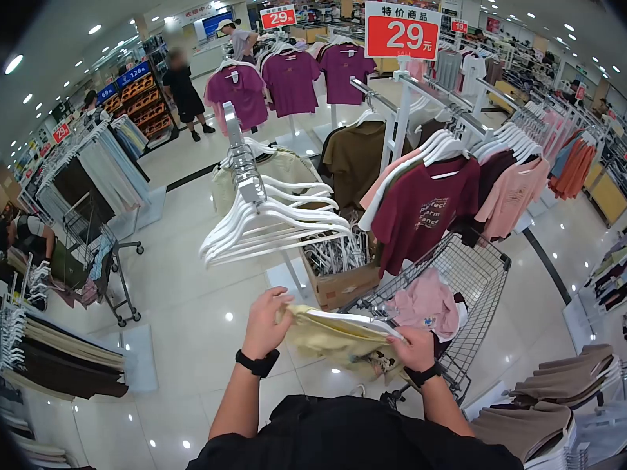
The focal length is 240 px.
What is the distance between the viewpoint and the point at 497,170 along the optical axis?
674mm

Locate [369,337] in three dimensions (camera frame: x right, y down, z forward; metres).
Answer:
(0.124, 0.229, 0.493)

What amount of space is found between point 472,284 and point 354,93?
6.411ft

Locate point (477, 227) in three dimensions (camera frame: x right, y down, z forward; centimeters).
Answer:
(81.2, -4.5, 99.8)

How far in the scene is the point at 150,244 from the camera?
2227 mm

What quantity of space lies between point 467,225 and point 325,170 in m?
0.776

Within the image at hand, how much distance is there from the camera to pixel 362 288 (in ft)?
4.817

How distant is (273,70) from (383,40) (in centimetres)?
146.7

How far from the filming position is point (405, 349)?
0.439 metres

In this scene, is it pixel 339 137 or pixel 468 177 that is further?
pixel 339 137

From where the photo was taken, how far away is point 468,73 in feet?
6.559

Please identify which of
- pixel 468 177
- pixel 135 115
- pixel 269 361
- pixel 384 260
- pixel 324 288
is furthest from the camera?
pixel 135 115

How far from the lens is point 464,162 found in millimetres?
650

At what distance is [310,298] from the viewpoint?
5.618 ft

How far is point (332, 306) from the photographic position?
1543 mm

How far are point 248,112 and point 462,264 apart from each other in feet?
6.245

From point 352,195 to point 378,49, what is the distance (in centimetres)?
89.6

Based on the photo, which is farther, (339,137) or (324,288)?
(324,288)

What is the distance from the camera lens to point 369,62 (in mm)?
1704

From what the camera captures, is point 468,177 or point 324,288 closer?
point 468,177

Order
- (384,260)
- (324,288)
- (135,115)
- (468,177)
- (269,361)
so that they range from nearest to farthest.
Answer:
(269,361) → (468,177) → (384,260) → (324,288) → (135,115)

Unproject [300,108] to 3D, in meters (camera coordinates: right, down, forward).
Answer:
(-0.128, -1.132, 1.944)

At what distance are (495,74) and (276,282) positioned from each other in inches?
152.37
